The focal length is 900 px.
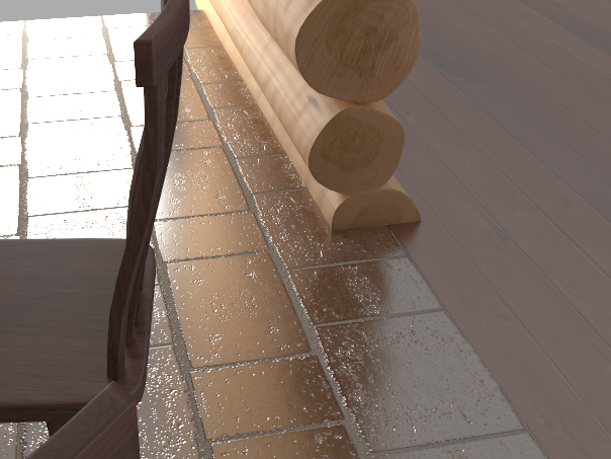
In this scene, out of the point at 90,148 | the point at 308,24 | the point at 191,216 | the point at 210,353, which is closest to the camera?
the point at 210,353

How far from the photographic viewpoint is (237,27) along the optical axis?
3.93m

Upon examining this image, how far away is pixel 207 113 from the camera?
3.95 m

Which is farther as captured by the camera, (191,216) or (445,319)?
(191,216)

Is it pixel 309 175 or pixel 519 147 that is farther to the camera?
pixel 519 147

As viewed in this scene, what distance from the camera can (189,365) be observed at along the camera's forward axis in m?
2.48

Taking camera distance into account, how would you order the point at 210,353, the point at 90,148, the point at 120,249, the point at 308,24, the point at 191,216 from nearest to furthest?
the point at 120,249 < the point at 210,353 < the point at 308,24 < the point at 191,216 < the point at 90,148

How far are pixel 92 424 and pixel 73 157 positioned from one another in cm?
326

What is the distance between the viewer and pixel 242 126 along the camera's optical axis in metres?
3.85

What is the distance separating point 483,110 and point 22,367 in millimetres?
3228

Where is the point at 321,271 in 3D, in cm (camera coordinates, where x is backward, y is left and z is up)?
(-291, -5, -13)

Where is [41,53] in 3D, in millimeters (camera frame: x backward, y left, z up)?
(-4563, 1379, 920)

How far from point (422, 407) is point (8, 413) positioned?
1.48m

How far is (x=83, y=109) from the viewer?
3.95 m

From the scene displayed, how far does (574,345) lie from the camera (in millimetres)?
2642

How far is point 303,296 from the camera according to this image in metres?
2.79

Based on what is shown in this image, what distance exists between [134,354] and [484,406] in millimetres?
1433

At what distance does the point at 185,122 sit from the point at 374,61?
1.27 meters

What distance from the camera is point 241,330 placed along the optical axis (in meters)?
2.63

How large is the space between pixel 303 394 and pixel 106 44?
115 inches

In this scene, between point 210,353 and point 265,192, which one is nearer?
point 210,353

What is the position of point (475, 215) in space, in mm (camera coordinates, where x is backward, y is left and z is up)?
(-3258, -604, 53)

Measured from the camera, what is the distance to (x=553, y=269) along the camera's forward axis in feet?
9.77
